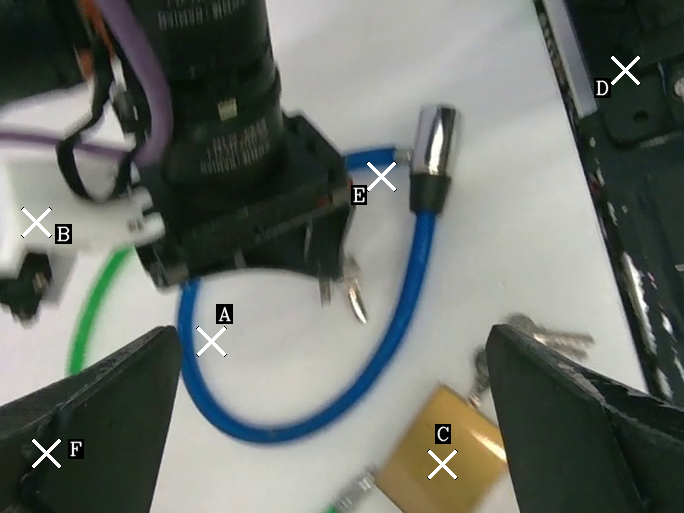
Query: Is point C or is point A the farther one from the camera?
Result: point A
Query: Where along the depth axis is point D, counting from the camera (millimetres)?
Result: 260mm
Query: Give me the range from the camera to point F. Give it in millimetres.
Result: 78mm
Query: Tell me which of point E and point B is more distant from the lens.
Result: point E
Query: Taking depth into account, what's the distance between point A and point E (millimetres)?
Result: 171mm
